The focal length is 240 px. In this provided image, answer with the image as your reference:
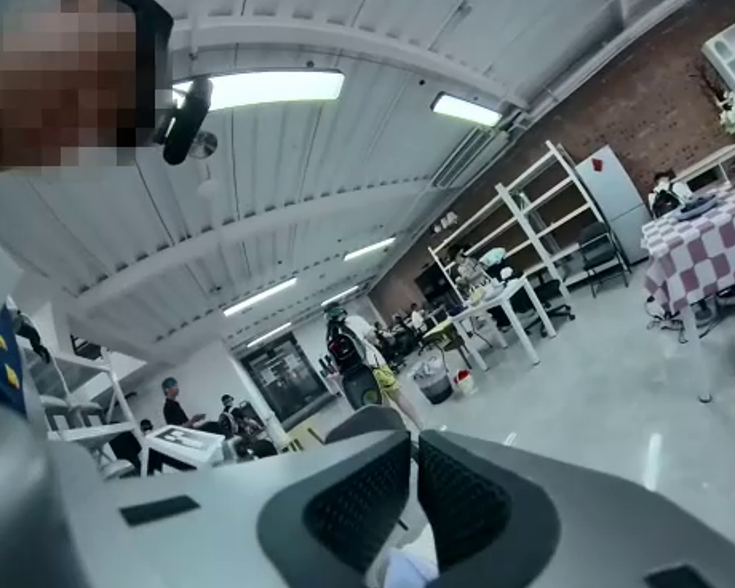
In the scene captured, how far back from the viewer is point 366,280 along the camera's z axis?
556.4 centimetres

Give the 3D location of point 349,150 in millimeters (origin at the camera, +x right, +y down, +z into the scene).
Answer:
(-250, -1620, 2579)

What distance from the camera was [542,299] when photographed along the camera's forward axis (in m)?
2.398

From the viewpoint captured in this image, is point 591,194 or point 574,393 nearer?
point 574,393

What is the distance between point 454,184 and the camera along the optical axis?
423.0 centimetres

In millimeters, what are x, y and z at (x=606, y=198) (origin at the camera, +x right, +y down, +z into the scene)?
(3011, -1333, 2099)

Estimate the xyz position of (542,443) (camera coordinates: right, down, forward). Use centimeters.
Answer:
(102.8, 91.1, 105.2)

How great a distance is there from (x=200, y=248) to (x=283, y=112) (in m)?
1.582

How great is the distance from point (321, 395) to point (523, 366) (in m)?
4.177

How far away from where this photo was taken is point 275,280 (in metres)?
4.579

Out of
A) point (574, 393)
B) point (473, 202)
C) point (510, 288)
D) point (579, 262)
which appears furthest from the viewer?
point (473, 202)

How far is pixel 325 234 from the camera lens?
408.3 centimetres

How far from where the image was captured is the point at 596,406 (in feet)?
3.144

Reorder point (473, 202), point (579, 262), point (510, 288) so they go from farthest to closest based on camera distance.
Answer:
point (473, 202) → point (579, 262) → point (510, 288)

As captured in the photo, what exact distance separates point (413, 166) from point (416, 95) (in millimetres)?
1428

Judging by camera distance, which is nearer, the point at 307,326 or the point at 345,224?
the point at 345,224

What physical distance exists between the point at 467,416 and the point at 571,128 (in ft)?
14.140

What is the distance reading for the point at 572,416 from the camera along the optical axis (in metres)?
1.053

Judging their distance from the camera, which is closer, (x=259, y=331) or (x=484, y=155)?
(x=484, y=155)

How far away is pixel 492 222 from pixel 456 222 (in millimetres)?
714

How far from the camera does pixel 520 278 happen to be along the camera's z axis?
2.176 meters

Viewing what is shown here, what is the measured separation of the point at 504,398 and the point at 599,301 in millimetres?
1763

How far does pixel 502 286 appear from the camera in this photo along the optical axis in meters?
2.192
